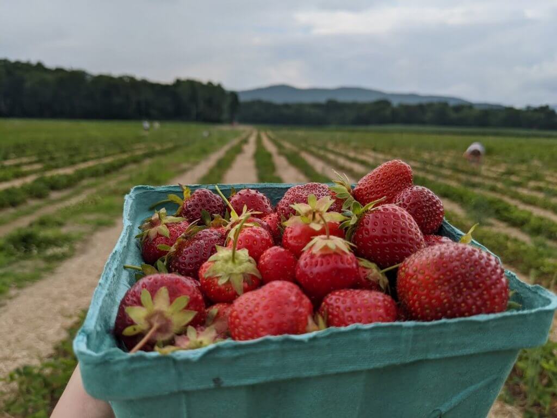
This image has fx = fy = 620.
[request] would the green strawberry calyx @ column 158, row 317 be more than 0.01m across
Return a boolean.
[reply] True
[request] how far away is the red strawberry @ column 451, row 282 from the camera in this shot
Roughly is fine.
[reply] Close to 0.21m.
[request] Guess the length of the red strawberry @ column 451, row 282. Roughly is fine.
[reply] It's 0.04m long.
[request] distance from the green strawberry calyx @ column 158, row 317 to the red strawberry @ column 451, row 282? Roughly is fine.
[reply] Estimated: 0.10m.
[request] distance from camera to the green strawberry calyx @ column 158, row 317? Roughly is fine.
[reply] Approximately 0.21m.
